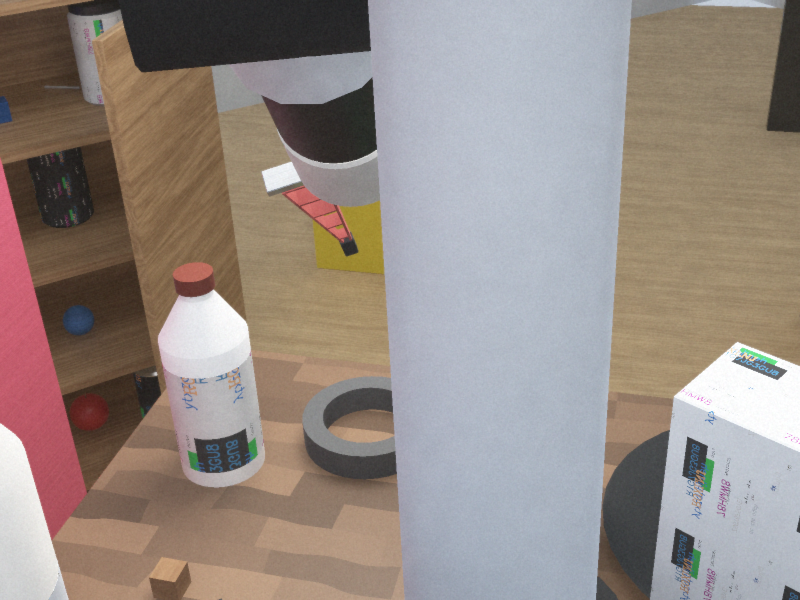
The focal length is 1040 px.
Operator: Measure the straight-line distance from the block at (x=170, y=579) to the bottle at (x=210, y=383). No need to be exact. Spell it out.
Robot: Fifteen centimetres
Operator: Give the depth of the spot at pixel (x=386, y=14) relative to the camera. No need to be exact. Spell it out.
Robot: Thirty-one centimetres
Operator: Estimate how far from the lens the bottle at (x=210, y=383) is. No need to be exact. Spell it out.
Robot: Seventy-nine centimetres
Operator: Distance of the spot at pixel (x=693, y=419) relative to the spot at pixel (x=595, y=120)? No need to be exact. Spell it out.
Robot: Twenty centimetres
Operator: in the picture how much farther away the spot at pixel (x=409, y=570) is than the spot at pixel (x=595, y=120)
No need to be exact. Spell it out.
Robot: Eleven centimetres
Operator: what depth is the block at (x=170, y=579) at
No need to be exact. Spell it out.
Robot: Seventy-three centimetres
